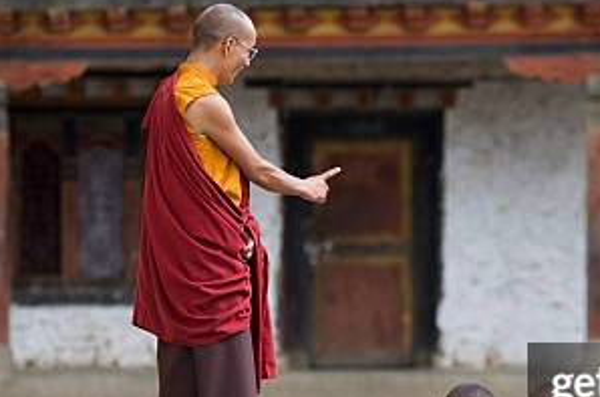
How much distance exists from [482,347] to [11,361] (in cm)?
418

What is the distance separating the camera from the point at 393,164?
3997 centimetres

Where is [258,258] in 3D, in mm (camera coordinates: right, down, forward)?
(-132, 194, 16740)

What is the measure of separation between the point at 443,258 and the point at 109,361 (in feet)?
8.77

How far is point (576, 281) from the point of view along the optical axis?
3983 cm

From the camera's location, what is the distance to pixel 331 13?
3656 centimetres

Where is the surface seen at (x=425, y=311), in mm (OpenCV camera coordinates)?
(968, 868, 40137)

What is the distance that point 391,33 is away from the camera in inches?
1445

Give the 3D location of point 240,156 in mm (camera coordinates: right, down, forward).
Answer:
(-186, -132, 16324)

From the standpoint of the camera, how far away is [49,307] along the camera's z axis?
40.0 m

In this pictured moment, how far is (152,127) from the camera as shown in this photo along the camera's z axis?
54.2ft

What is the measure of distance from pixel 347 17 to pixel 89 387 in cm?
387

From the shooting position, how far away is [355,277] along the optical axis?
40121 millimetres

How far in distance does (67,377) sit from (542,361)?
798 inches

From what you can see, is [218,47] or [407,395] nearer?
[218,47]

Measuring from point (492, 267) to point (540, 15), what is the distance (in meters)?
4.01

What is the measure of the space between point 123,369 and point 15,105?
220 centimetres

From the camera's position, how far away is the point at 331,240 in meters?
40.1

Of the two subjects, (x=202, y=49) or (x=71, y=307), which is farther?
(x=71, y=307)

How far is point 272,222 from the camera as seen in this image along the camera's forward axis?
39.8m
